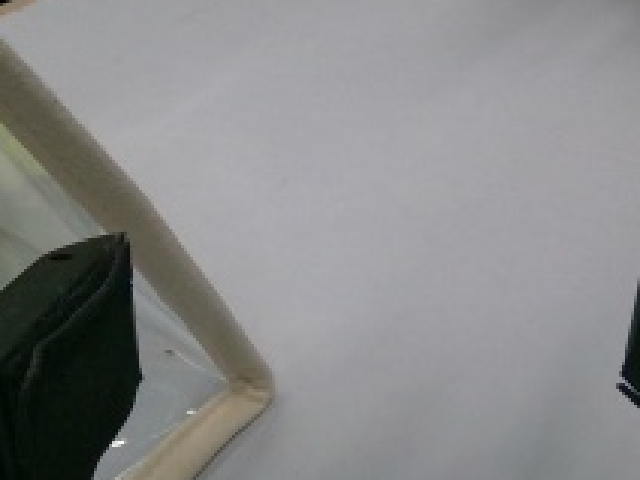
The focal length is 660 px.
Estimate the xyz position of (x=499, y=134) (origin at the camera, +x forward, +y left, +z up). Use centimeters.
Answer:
(25.2, -6.9, 4.0)

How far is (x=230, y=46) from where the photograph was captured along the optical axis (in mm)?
348

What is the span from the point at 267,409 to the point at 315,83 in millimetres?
179

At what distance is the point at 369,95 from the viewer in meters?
0.29

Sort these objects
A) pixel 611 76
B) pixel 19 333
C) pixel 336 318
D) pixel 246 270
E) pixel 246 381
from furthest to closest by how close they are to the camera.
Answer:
pixel 611 76, pixel 246 270, pixel 336 318, pixel 246 381, pixel 19 333

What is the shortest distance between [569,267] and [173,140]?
0.17 m

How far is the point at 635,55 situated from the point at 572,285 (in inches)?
5.94

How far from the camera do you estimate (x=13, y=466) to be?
0.07 m

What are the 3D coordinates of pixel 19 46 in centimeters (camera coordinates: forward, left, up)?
(39.2, 17.5, 11.3)

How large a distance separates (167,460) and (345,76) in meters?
0.20

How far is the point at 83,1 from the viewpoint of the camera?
1.433 ft

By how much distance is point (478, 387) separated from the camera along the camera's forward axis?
163mm

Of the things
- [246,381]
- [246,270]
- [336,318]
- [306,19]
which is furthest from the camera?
[306,19]

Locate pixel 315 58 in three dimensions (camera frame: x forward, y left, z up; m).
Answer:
(0.323, 0.002, 0.088)

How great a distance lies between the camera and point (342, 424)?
16.0 centimetres

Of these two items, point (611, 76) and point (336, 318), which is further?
point (611, 76)

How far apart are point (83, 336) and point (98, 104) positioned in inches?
10.15

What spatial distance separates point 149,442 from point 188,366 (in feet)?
0.08

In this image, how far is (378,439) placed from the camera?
0.511ft

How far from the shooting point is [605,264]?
19.0 centimetres

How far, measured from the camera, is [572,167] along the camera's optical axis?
0.751 feet

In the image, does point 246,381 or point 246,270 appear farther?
point 246,270

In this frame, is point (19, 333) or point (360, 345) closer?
point (19, 333)
